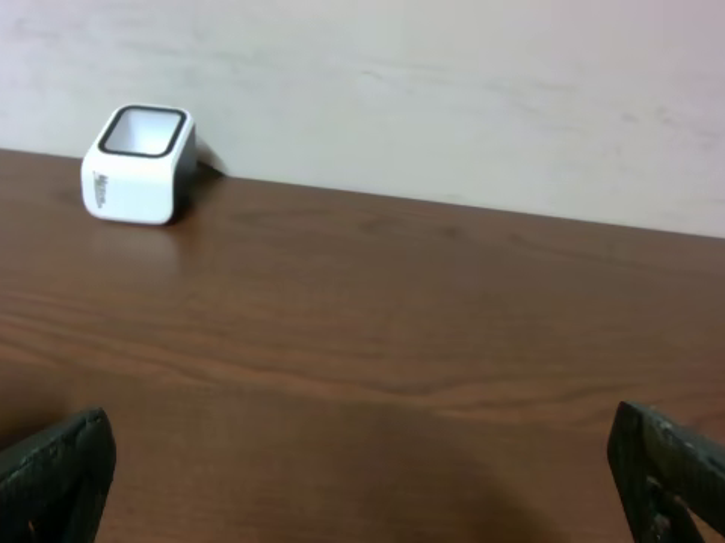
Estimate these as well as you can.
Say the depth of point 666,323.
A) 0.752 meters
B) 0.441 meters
B
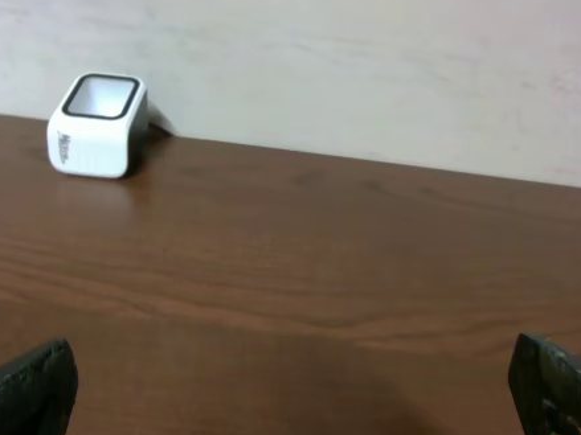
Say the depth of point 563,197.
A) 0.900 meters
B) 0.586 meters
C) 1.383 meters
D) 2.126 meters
B
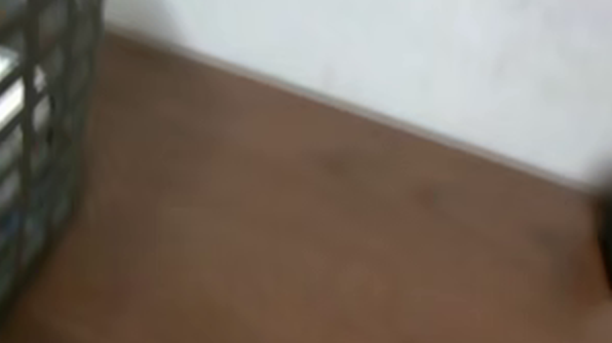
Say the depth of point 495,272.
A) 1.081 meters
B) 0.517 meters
B
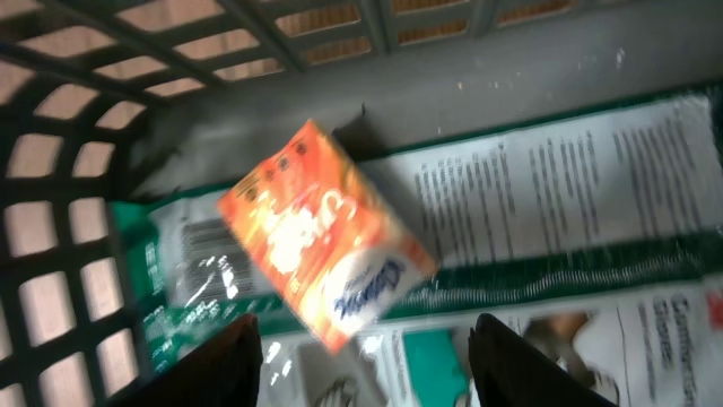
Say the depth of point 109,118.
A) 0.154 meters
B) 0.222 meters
A
